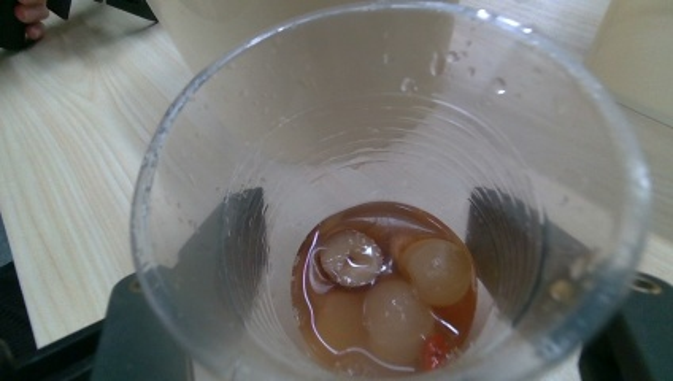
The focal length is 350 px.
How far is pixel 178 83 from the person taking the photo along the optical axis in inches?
9.25

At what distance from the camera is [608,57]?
6.38 inches

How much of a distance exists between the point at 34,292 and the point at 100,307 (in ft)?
0.13

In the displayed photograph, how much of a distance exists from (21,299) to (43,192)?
0.216 ft

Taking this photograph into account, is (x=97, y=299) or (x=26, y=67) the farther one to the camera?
(x=26, y=67)

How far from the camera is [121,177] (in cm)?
19.2

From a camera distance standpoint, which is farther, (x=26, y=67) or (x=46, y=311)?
(x=26, y=67)

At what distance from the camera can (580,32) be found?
0.670 ft

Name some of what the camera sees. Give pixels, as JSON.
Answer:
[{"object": "clear plastic cup", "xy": [381, 159]}]

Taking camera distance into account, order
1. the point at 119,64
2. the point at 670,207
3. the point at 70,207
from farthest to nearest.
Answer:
the point at 119,64 → the point at 70,207 → the point at 670,207

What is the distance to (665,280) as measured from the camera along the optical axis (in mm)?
123

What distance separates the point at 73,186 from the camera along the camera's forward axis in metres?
0.19

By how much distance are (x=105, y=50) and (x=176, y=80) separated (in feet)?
0.31

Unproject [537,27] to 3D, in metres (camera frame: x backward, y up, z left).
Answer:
(-0.210, 0.100, -0.123)

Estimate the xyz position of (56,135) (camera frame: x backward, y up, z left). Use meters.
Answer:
(-0.224, 0.036, 0.183)

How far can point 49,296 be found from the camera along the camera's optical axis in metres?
0.16

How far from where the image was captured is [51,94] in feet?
0.83
